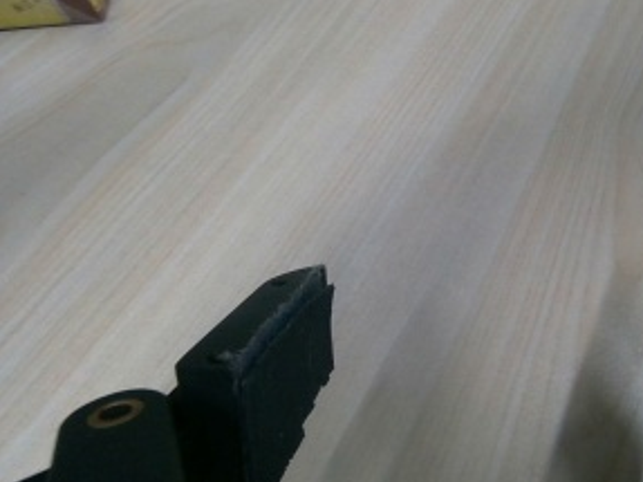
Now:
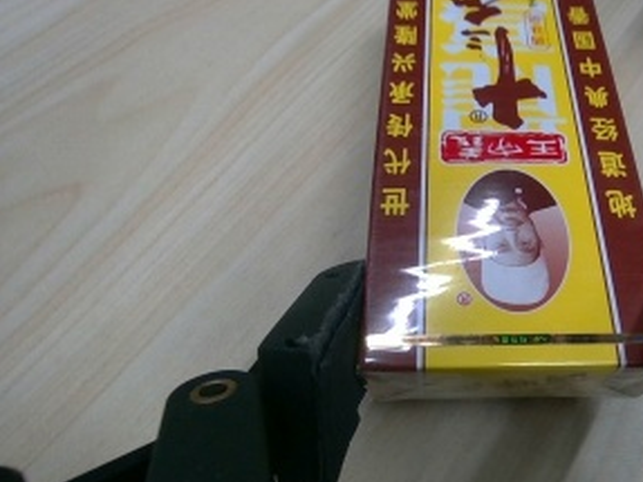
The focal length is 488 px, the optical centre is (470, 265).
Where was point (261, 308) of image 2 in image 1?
hidden
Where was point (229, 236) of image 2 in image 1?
[37, 379]
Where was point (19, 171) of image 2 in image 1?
out of view
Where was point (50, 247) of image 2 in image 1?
out of view
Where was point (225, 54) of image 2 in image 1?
[42, 178]
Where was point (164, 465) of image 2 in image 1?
on the gripper
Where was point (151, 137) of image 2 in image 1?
out of view
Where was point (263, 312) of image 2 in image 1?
hidden
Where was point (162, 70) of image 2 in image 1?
out of view
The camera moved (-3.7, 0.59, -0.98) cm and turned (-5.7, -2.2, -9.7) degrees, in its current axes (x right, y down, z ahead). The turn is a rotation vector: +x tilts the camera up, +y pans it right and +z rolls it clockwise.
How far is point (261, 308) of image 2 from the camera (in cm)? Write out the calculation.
Same point in image 1: hidden, so can't triangulate
Depth by eye ≈ 12.5 cm
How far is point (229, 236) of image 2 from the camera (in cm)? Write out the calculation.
Same point in image 1: (37, 379)
Lens distortion: small
Corrected for the turn = (37, 379) rotated by (5.7, 2.2, 9.7) degrees = (65, 257)
Parallax in x = 65 - 229 = -164 px
Pixels from centre = 65 - 470 = -405 px
Depth = (focal length × move right - pixels from centre × move ahead) / parallax = (488 × (-3.7) - (-405) × (-0.98)) / (-164) = (-1805.6 - 396.9) / (-164) = -2202.5 / (-164) = 13.4 cm
